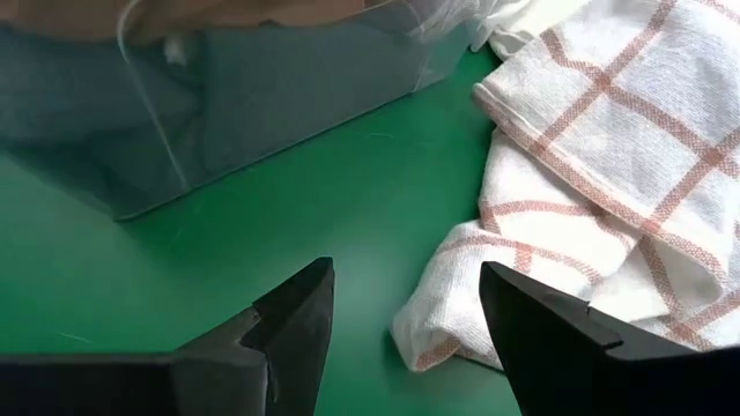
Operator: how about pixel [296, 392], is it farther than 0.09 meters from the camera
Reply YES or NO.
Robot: NO
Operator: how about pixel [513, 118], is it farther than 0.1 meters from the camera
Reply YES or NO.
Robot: YES
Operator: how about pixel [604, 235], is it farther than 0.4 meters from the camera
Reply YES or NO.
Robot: NO
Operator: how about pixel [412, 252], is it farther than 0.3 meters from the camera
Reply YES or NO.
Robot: NO
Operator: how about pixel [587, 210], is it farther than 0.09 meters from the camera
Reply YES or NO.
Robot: YES
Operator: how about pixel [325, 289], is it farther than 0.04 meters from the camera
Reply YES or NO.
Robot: YES
